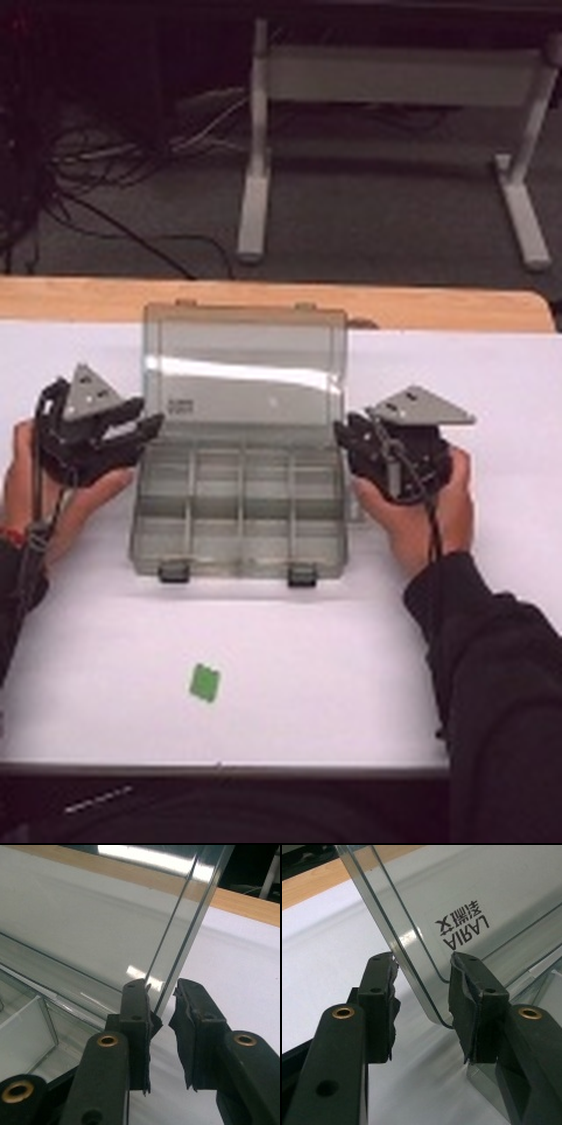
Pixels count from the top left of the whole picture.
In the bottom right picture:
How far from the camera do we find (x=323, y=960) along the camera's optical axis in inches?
7.01

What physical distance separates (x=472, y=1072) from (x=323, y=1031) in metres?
0.078

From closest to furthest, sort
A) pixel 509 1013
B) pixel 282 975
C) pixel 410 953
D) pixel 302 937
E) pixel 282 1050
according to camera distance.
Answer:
pixel 509 1013 → pixel 410 953 → pixel 282 1050 → pixel 282 975 → pixel 302 937

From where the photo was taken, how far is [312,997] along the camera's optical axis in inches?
6.18

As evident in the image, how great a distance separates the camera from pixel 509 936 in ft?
0.391

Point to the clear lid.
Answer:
(509, 909)

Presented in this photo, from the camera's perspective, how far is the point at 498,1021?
7.7cm

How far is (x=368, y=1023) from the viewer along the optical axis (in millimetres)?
76

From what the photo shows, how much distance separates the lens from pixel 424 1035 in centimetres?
13.9

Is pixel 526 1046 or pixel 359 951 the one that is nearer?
pixel 526 1046

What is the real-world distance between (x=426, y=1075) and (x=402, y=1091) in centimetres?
1.4

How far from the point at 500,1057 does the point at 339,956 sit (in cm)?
13.9

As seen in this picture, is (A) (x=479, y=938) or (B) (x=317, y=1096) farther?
(A) (x=479, y=938)

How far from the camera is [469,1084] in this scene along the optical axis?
0.122m

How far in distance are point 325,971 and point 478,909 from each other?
11.2cm

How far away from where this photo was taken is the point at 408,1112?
0.375 ft

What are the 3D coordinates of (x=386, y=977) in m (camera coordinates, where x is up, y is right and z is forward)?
(0.003, -0.012, 0.085)

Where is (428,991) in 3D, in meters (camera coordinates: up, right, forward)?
(-0.003, 0.002, 0.102)
